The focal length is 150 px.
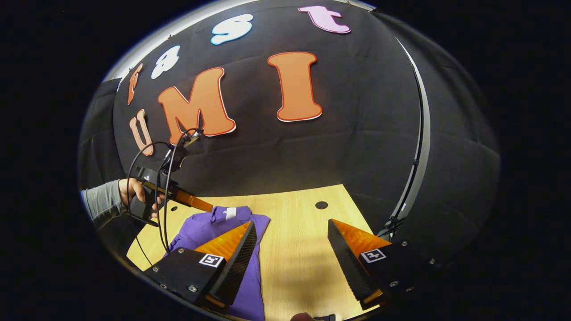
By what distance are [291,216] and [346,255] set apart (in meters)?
0.48

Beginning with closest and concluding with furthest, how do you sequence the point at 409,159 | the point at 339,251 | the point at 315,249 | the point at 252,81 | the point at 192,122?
the point at 339,251 → the point at 315,249 → the point at 252,81 → the point at 192,122 → the point at 409,159

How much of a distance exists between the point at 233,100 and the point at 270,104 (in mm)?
131

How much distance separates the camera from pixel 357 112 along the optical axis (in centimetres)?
47.5

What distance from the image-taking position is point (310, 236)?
1.375 ft

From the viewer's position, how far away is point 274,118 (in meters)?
0.48

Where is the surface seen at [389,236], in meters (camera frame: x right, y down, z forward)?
(0.795, 0.622, 0.764)

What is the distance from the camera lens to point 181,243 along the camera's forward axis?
0.34m

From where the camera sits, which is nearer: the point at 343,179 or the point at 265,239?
the point at 265,239

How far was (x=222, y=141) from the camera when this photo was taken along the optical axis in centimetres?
52.1

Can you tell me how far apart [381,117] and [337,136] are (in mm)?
223

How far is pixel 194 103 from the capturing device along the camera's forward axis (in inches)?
16.18

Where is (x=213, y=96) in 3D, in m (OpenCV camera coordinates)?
(-0.260, -0.277, 0.409)

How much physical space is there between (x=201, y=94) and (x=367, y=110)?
2.074 ft

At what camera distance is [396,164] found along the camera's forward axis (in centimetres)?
54.5

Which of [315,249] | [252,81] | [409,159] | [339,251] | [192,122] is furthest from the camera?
[409,159]

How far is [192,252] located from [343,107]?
1.900 feet

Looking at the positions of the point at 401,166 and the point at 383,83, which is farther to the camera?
the point at 401,166

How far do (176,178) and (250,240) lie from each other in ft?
2.54

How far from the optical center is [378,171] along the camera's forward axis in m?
0.59

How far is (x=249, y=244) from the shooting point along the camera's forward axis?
0.374 ft

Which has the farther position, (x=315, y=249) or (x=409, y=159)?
(x=409, y=159)

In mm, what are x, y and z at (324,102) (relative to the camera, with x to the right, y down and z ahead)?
(135, -253, 456)
